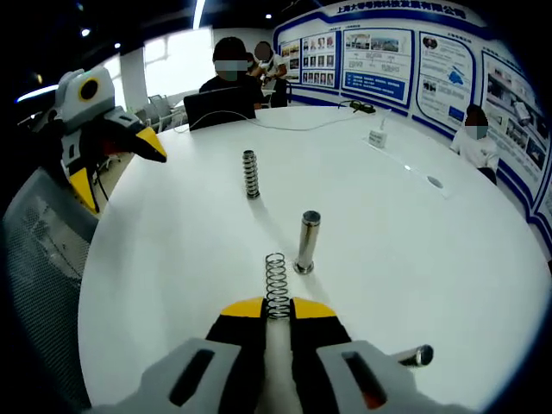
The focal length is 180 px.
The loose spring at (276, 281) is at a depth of 13.6 cm.
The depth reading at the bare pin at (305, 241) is 11.7 cm.
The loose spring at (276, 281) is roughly 1.7 cm across.
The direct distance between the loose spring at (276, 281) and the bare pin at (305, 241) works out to 4.5 cm.
